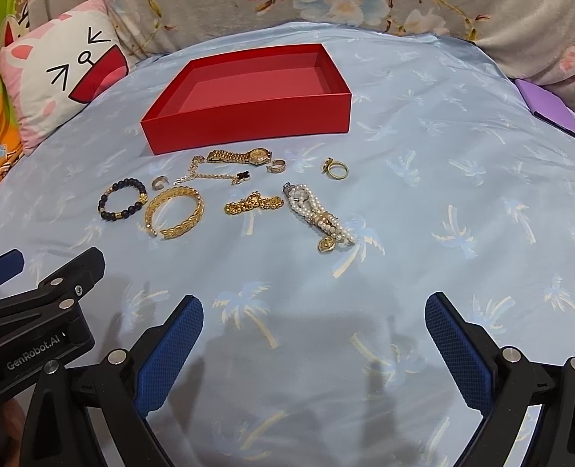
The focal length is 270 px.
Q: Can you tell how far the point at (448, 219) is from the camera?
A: That's 8.2 in.
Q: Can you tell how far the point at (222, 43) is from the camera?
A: That's 21.4 in.
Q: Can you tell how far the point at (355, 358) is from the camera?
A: That's 6.0 in.
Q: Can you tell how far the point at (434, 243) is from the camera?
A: That's 7.7 in.
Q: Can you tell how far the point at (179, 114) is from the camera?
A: That's 10.4 in.
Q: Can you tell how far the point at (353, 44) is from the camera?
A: That's 17.9 in.
